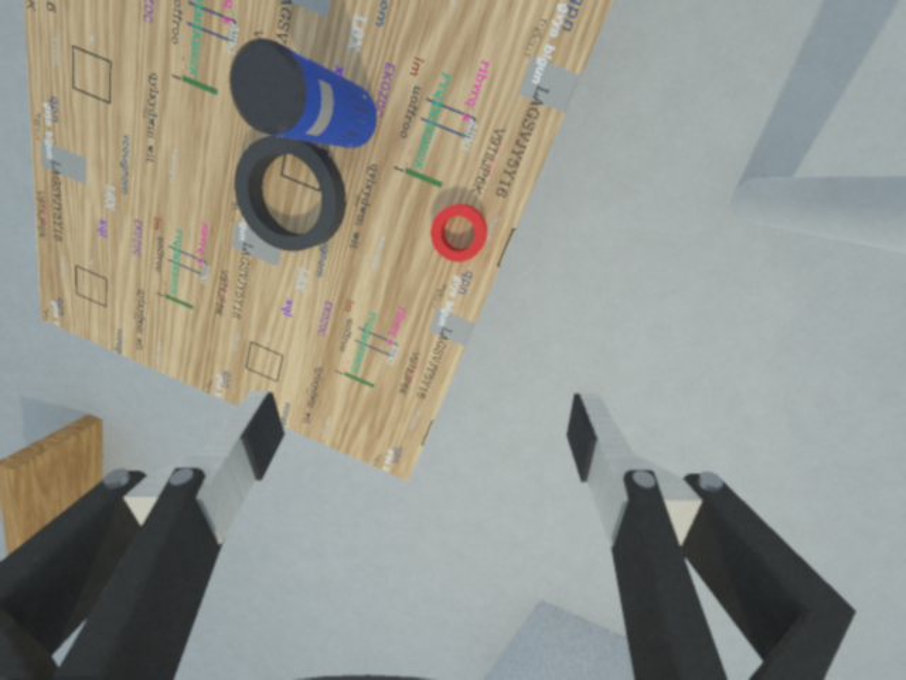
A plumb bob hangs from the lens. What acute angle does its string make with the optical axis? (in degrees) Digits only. 23
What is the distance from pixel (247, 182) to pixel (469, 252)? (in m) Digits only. 0.224
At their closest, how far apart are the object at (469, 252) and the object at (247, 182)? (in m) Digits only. 0.092
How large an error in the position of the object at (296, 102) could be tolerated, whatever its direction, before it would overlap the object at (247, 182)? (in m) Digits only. 0.015
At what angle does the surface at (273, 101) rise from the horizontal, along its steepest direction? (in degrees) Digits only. 0
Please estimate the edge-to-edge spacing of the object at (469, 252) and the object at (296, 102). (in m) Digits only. 0.092
